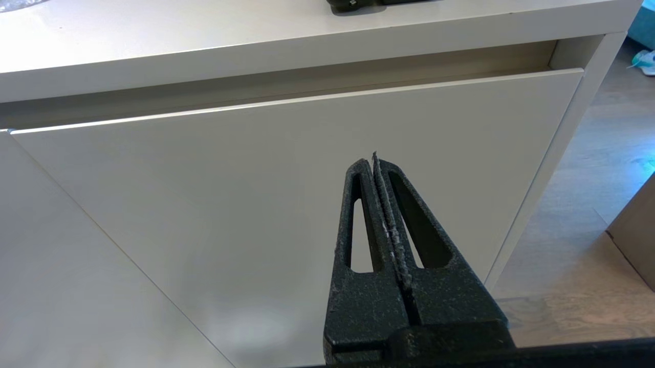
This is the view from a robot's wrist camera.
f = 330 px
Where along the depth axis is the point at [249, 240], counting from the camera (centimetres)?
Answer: 37.9 cm
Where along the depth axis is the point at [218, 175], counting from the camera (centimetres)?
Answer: 30.4 cm
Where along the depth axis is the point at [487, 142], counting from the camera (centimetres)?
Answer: 29.6 cm
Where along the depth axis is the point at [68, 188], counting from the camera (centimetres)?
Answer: 30.4 cm
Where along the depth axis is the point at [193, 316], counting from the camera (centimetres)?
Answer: 51.7 cm
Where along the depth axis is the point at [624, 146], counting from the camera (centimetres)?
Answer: 149.6 cm
